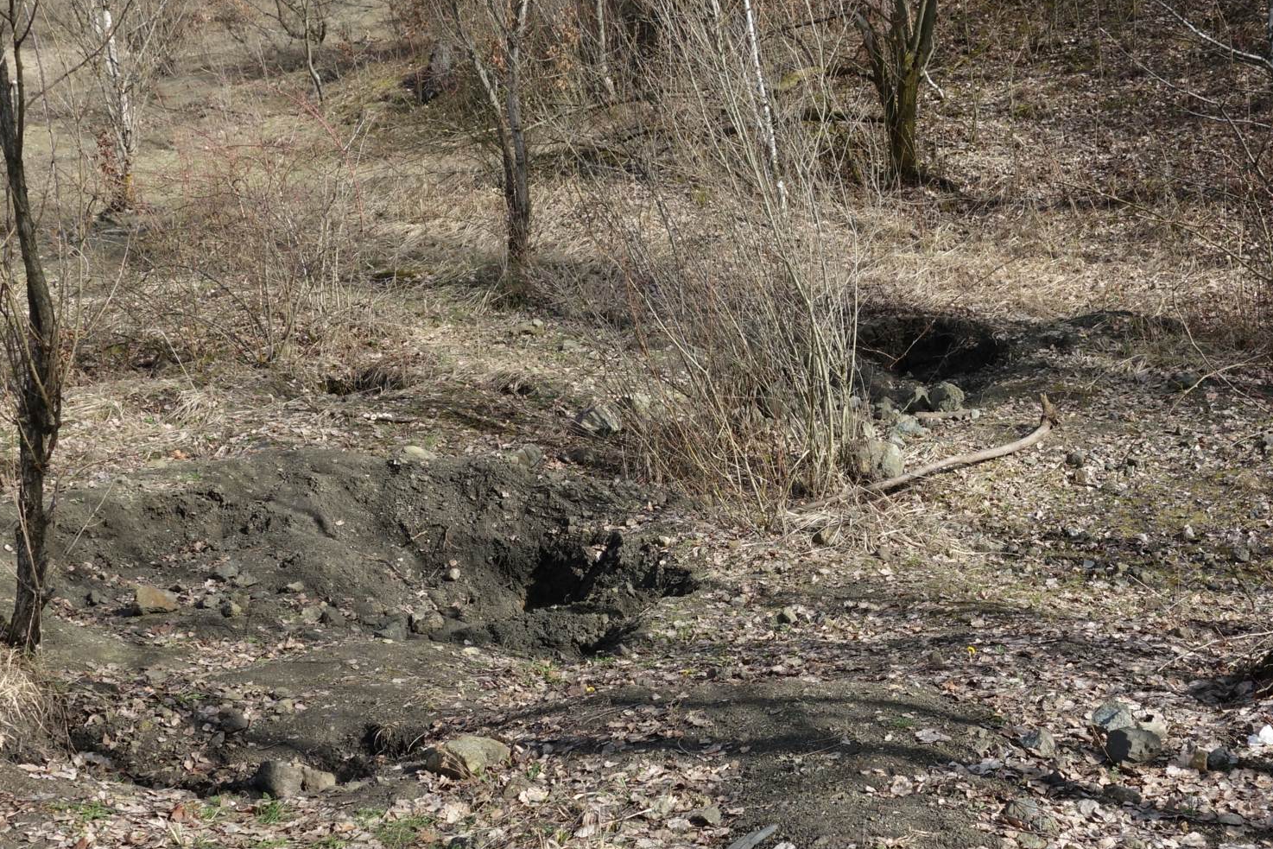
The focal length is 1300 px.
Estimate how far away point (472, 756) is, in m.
4.910
